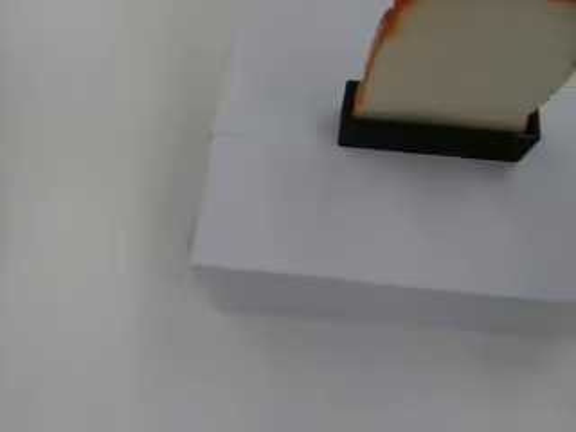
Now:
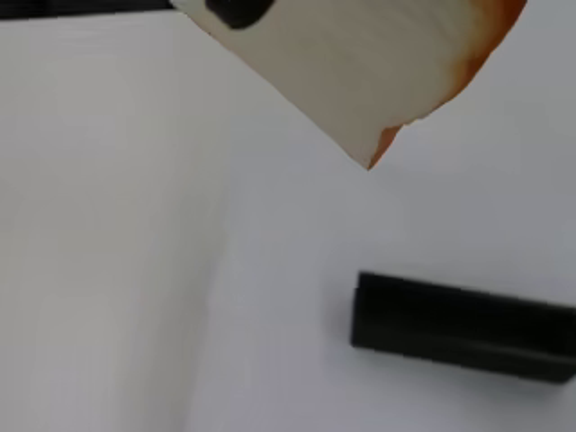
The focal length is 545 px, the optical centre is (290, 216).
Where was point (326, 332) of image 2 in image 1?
[319, 137]
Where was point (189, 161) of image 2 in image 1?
out of view
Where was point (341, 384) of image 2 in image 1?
[333, 177]
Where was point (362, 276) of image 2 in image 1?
[349, 82]
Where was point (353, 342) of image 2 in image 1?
[343, 143]
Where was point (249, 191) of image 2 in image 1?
[242, 21]
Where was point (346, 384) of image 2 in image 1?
[338, 176]
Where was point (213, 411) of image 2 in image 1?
[228, 203]
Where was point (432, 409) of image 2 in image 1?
[409, 191]
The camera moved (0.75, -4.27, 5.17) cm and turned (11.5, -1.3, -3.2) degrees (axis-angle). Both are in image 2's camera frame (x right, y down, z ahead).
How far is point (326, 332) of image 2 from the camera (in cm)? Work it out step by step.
In image 1: (319, 137)
Lens distortion: small
With the camera's turn undone = (319, 137) rotated by (-11.5, 1.3, 3.2) degrees = (332, 249)
Disparity in y = 249 - 332 = -83 px
Pixels from centre = 249 - 216 = 33 px
Depth = (focal length × move down - pixels from centre × move ahead) / disparity = (545 × (-4.27) - 33 × 5.17) / (-83) = (-2327.15 - 170.61) / (-83) = -2497.76 / (-83) = 30.1 cm
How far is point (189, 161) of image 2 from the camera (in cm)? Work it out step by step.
In image 1: out of view, so can't triangulate
Depth by eye ≈ 40.0 cm
